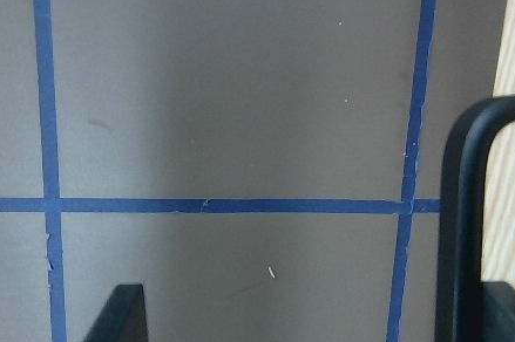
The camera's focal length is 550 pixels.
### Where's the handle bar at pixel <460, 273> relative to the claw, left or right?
Right.

